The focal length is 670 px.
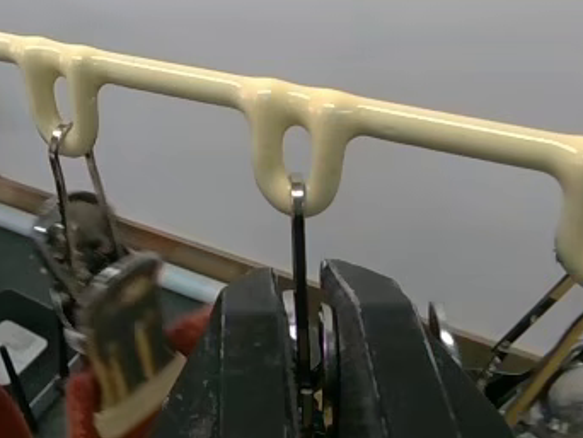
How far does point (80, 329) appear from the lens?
115 mm

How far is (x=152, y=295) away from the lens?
125 mm

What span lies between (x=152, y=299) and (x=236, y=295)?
41mm

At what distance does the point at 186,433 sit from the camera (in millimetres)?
67

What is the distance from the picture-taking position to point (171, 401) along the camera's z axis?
0.238 ft

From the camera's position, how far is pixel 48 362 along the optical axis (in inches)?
40.22

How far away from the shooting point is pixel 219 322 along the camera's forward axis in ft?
0.268

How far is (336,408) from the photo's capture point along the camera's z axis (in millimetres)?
86

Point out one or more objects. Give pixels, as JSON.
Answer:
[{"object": "thin metal clip wire", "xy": [297, 258]}]

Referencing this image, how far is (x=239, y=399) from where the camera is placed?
0.068 meters

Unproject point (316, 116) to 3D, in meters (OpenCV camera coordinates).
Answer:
(0.004, -0.016, 0.107)

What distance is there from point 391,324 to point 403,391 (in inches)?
0.47

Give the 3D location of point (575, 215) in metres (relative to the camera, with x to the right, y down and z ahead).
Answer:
(0.042, 0.000, 0.102)
